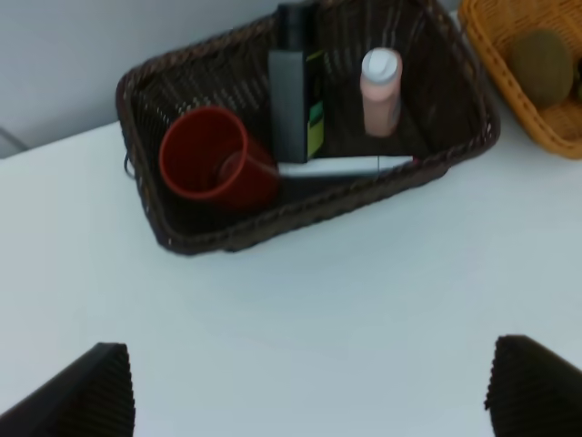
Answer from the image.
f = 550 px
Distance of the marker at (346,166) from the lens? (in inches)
around 20.5 inches
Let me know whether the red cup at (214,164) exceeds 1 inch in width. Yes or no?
yes
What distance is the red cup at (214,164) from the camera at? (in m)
around 0.525 meters
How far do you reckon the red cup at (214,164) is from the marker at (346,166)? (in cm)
around 12.5 centimeters
